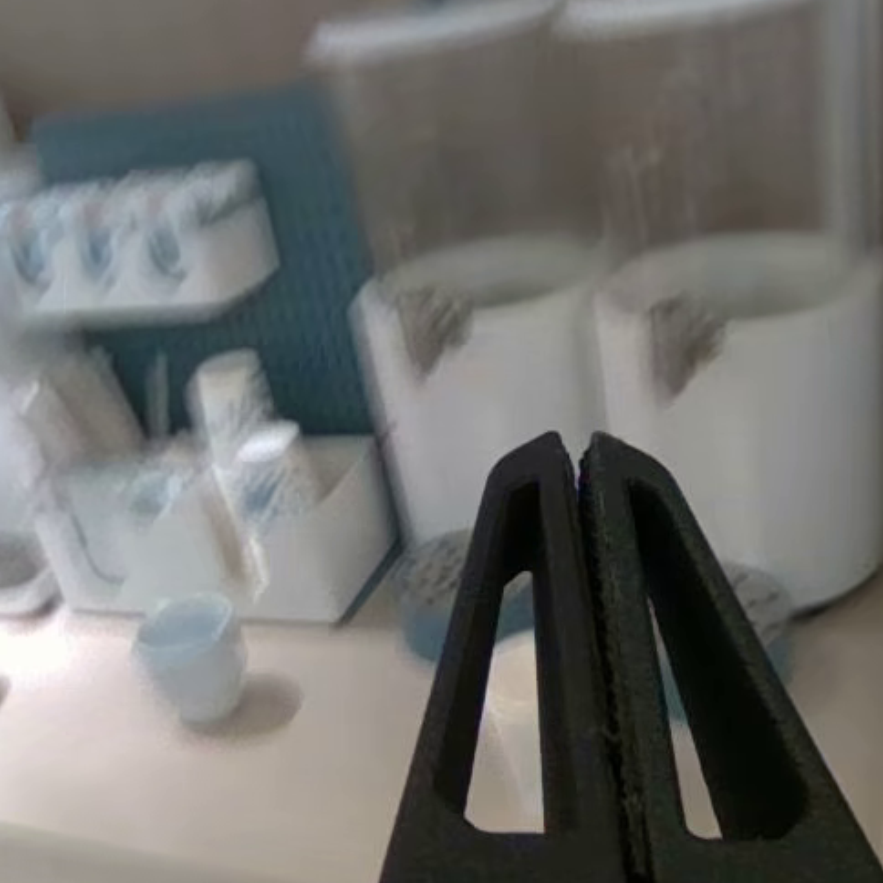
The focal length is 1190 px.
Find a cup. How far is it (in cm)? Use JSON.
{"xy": [186, 641], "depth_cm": 90.7}
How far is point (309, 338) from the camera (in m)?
1.037
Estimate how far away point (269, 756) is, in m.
0.853
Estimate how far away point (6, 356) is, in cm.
104.1
